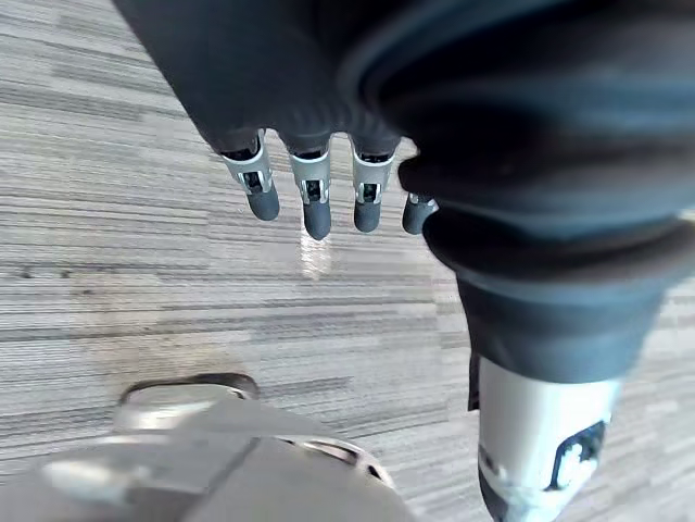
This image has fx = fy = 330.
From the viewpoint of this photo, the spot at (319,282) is 0.58m away.
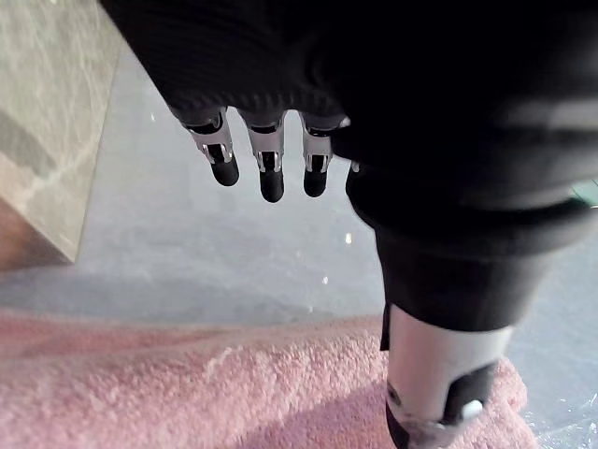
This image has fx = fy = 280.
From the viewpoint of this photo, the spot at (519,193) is 0.05m away.
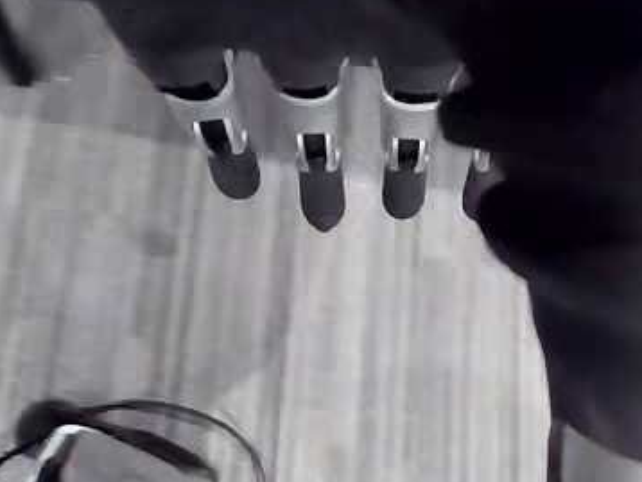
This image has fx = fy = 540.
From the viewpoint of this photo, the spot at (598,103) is 0.04m away.
